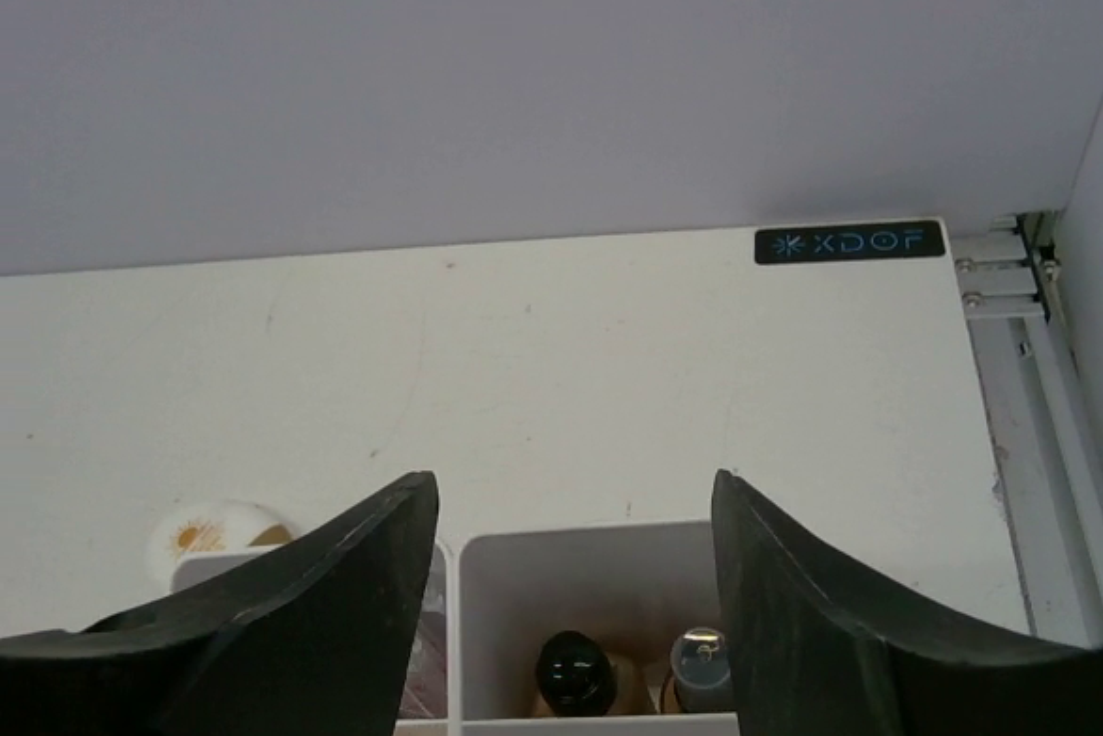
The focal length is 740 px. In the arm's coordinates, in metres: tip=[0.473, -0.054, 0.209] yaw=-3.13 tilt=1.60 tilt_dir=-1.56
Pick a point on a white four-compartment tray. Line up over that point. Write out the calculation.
White four-compartment tray: at (584, 561)
Where the gripper would land: (651, 691)
Error right in the image ≈ -0.013 m
Error up in the image ≈ 0.023 m
Image right, in the arm's axes = (cos(yaw), sin(yaw)) = (cos(-3.13), sin(-3.13)) = (-1.000, -0.012)
Image up, in the arm's axes = (-sin(yaw), cos(yaw)) = (0.012, -1.000)
Move = error right * image right + error up * image up = -0.013 * (-1.000, -0.012) + 0.023 * (0.012, -1.000) = (0.013, -0.023) m
New position = tip + move = (0.473, -0.054) + (0.013, -0.023) = (0.486, -0.077) m
Distance to move = sqrt(0.013^2 + (-0.023)^2) = 0.026 m
Lined up before the move (within 0.02 m)? 0.026 >= 0.02, so no
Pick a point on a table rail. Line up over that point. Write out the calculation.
Table rail: at (1007, 401)
Where the gripper would land: (651, 691)
Error right in the image ≈ 0.179 m
Error up in the image ≈ 0.168 m
Image right, in the arm's axes = (cos(yaw), sin(yaw)) = (cos(-3.13), sin(-3.13)) = (-1.000, -0.012)
Image up, in the arm's axes = (-sin(yaw), cos(yaw)) = (0.012, -1.000)
Move = error right * image right + error up * image up = 0.179 * (-1.000, -0.012) + 0.168 * (0.012, -1.000) = (-0.177, -0.170) m
New position = tip + move = (0.473, -0.054) + (-0.177, -0.170) = (0.296, -0.224) m
Distance to move = sqrt((-0.177)^2 + (-0.170)^2) = 0.245 m
Lined up before the move (within 0.02 m)? 0.245 >= 0.02, so no
